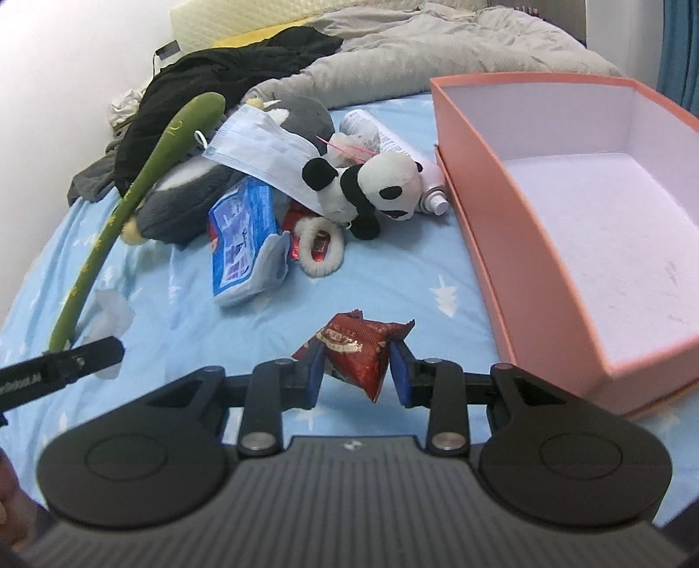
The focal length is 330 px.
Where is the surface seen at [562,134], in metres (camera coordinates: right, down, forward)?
(0.270, -0.187, 0.314)

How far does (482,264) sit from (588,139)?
291mm

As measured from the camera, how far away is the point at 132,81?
52.95 inches

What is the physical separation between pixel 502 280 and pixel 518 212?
0.06 metres

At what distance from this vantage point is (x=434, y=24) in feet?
2.17

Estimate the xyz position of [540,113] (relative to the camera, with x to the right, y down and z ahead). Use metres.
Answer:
(0.227, -0.201, 0.299)

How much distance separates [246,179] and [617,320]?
15.27 inches

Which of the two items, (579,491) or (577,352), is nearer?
(579,491)

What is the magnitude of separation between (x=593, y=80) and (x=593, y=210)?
175 mm

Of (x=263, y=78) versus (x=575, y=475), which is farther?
(x=263, y=78)

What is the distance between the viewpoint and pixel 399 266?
0.931ft

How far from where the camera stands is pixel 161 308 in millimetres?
321

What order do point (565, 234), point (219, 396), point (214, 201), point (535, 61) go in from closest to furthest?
point (219, 396)
point (565, 234)
point (214, 201)
point (535, 61)

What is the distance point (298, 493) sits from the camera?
0.146ft

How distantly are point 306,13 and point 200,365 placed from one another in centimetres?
182.6

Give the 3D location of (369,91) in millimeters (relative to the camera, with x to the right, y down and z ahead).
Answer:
(35, -351, 520)

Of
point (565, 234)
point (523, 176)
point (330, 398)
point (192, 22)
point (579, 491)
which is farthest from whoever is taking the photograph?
point (192, 22)

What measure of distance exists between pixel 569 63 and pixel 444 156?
579mm

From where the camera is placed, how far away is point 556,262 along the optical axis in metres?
0.11

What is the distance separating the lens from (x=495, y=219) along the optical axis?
0.18 meters

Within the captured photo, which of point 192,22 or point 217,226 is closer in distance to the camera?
point 217,226

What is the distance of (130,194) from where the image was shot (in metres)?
0.33

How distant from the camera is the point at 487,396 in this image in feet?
0.28
